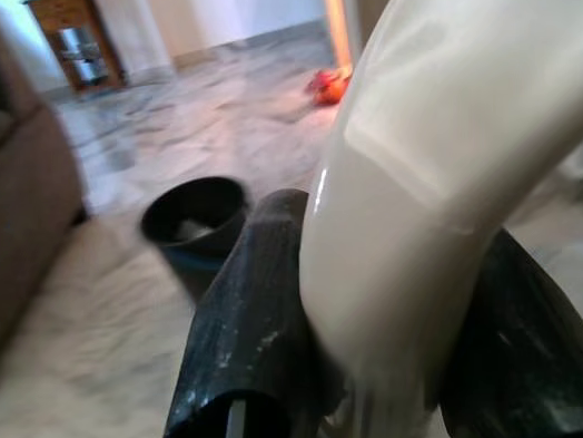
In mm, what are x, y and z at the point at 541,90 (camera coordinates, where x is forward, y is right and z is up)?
(61, 34, 17)

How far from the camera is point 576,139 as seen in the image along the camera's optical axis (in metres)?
0.07

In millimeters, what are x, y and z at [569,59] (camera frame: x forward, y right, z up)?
(58, 37, 21)

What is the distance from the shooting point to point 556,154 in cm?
6.6

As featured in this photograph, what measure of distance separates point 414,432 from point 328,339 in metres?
0.03

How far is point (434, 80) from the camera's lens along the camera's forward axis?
6.9cm

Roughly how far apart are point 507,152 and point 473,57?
1.5cm

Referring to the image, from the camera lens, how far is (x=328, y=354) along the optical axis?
2.50 inches

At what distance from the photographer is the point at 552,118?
61mm

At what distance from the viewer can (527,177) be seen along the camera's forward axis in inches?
2.68

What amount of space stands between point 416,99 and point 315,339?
40 mm

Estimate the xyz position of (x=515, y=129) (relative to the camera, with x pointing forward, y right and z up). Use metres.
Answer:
(0.063, 0.032, 0.013)

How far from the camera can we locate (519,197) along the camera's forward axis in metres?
0.07

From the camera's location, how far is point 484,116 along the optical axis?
65 millimetres

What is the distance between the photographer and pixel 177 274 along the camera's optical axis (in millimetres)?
1095
